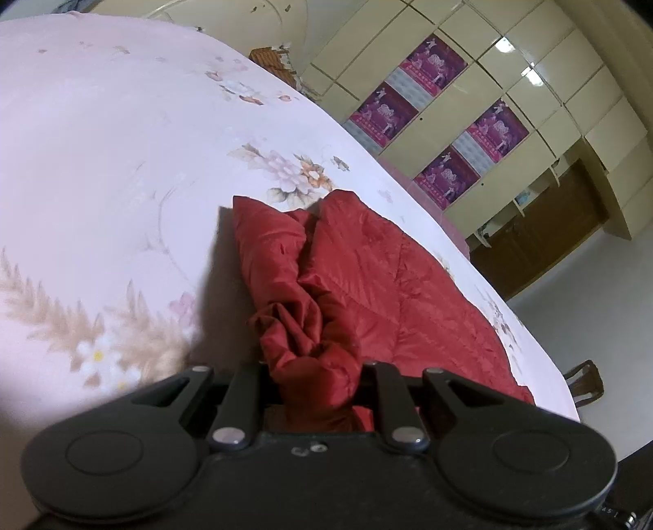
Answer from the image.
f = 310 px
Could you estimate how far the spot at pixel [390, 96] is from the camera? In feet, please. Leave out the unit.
6
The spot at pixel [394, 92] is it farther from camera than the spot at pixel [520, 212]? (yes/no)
no
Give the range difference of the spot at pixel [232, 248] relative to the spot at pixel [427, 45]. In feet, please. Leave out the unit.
-5
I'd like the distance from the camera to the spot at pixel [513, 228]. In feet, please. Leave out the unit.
8
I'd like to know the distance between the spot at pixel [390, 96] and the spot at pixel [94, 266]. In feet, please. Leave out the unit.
8
